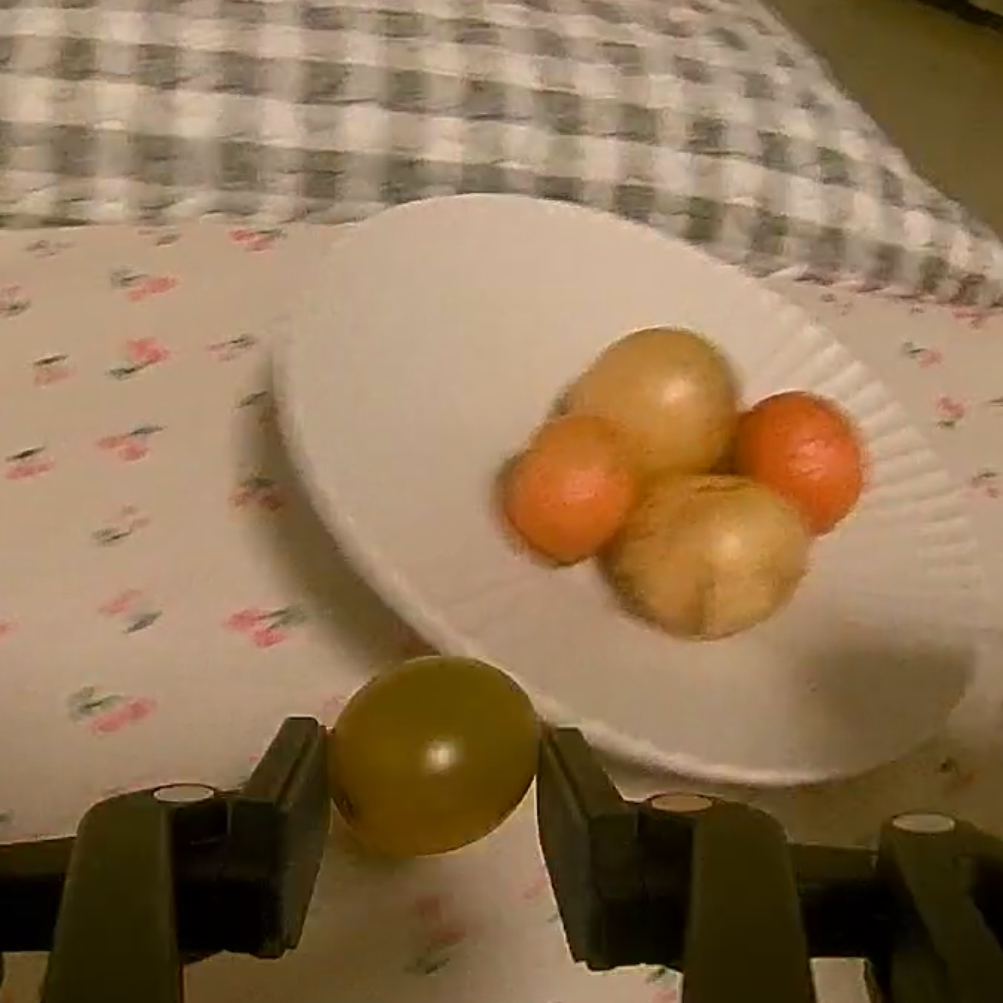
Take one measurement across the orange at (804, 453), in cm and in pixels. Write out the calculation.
Actual span ≈ 4.1 cm
Endpoints: (750, 408), (857, 498)
Apparent span = √((857 − 750)² + (498 − 408)²) = 140 px
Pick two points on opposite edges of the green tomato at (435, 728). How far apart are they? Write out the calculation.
Actual span ≈ 2.8 cm
Endpoints: (435, 658), (435, 853)
Apparent span = 853 − 658 = 195 px
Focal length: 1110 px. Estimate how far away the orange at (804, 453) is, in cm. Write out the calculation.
Distance from the camera = focal length × actual span ÷ apparent span = 1110 × 4.1 ÷ 140 = 32.5 cm
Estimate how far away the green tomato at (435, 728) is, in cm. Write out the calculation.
Distance from the camera = focal length × actual span ÷ apparent span = 1110 × 2.8 ÷ 195 = 15.9 cm
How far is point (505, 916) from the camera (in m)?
0.242
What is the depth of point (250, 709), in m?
0.269
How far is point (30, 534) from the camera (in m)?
0.293
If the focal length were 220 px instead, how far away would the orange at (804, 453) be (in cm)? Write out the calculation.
Distance from the camera = focal length × actual span ÷ apparent span = 220 × 4.1 ÷ 140 = 6.4 cm
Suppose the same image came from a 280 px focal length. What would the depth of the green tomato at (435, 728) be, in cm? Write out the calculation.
Distance from the camera = focal length × actual span ÷ apparent span = 280 × 2.8 ÷ 195 = 4.0 cm
